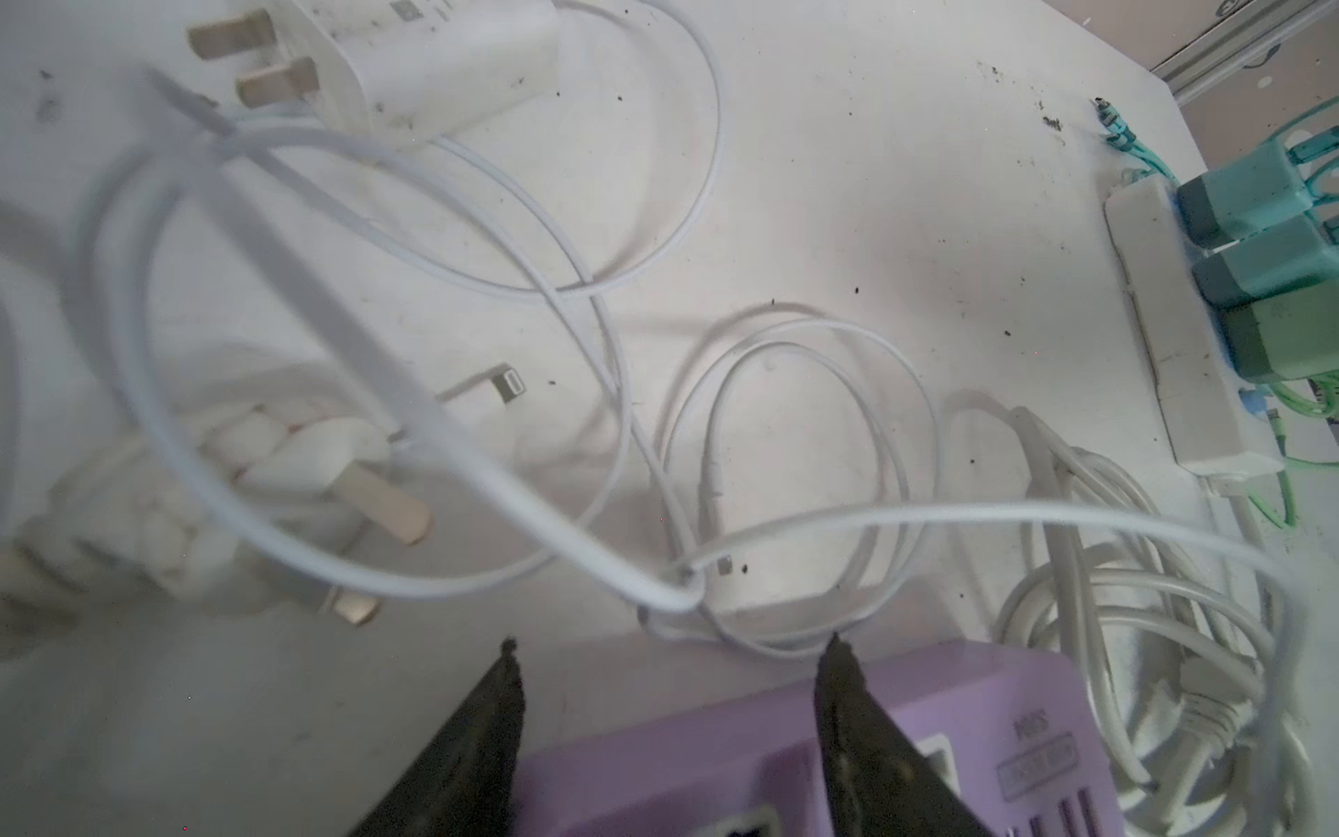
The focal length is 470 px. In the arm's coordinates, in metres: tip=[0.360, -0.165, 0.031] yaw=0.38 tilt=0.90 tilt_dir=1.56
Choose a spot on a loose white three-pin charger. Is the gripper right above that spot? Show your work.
Loose white three-pin charger: pixel (405, 58)
Going straight down, the gripper lands at: (623, 666)
Gap right in the picture: about -0.065 m
Gap up in the picture: about 0.117 m
Picture right, in the arm's axes = (cos(yaw), sin(yaw)) = (cos(0.38), sin(0.38)) = (0.929, 0.371)
Picture up, in the arm's axes = (-sin(yaw), cos(yaw)) = (-0.371, 0.929)
Move = gap right * picture right + gap up * picture up = -0.065 * (0.929, 0.371) + 0.117 * (-0.371, 0.929) = (-0.104, 0.085) m
Goal = tip + move = (0.360, -0.165) + (-0.104, 0.085) = (0.256, -0.080) m
Distance to move = sqrt((-0.104)^2 + 0.085^2) = 0.134 m
Lined up (within 0.02 m)? 0.134 >= 0.02, so no
